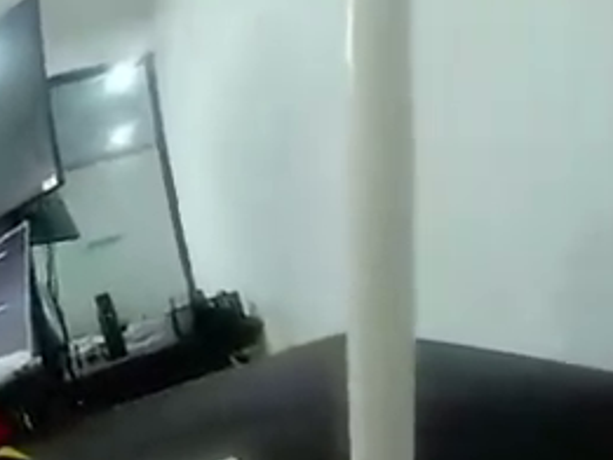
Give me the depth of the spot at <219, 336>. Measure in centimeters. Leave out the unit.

150.2

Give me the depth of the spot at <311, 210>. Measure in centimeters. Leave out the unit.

102.2

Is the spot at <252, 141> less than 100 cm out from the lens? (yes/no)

no

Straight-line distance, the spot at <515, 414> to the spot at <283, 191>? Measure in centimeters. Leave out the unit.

86.6

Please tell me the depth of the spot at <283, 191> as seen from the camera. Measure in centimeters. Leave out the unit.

114.7

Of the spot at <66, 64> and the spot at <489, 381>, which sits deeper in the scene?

spot at <66, 64>

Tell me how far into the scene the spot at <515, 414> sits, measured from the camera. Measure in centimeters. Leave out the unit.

34.1

